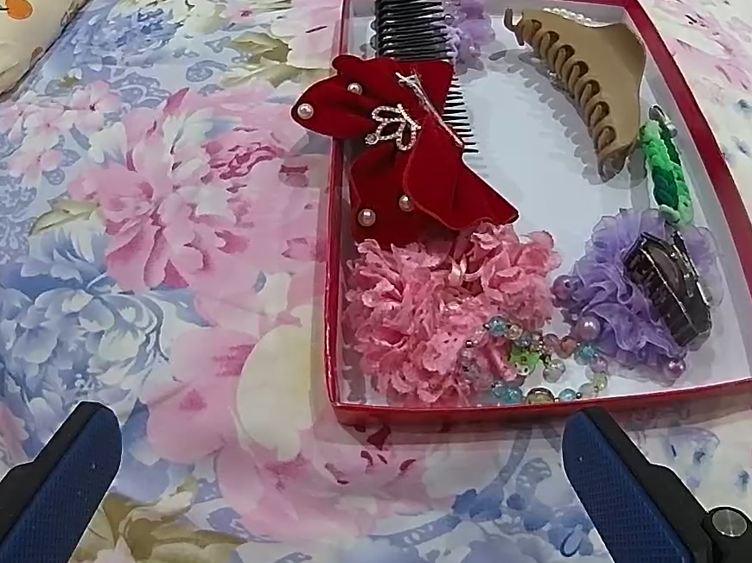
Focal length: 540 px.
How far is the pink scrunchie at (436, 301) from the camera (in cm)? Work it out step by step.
Actual span ≈ 6.7 cm
Edge pixels: (450, 242), (450, 407)
Span in the image = 407 - 242 = 165 px
Depth = focal length × actual span / span in the image = 540 × 6.7 / 165 = 21.9 cm
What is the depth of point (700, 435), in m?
0.190
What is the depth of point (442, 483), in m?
0.199
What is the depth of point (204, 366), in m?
0.230
